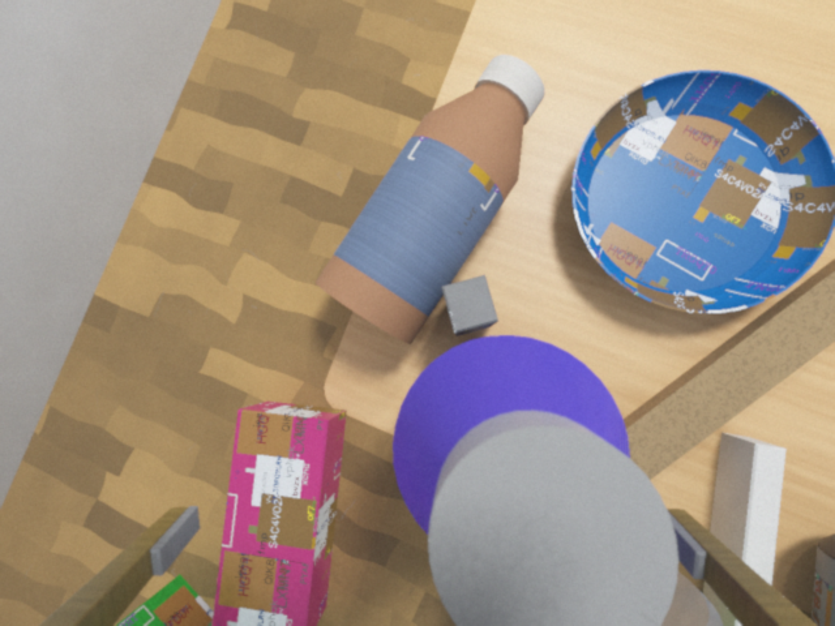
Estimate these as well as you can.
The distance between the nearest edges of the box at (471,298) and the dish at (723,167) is 5.0 centimetres.
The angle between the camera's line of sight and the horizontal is 82 degrees.
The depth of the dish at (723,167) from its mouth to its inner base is 1.7 centimetres.
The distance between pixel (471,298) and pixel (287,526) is 12.9 centimetres.
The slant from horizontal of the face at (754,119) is 52 degrees.
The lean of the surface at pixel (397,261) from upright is 77 degrees.
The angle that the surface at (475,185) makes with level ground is 35 degrees.
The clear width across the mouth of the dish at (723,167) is 10.9 centimetres.
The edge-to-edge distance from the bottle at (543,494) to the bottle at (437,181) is 1.5 centimetres.
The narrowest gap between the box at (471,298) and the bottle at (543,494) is 0.5 centimetres.
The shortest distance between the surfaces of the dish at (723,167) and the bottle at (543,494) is 5.1 centimetres.
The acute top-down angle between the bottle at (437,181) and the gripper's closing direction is 56 degrees.
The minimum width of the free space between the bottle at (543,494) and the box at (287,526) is 4.3 centimetres.
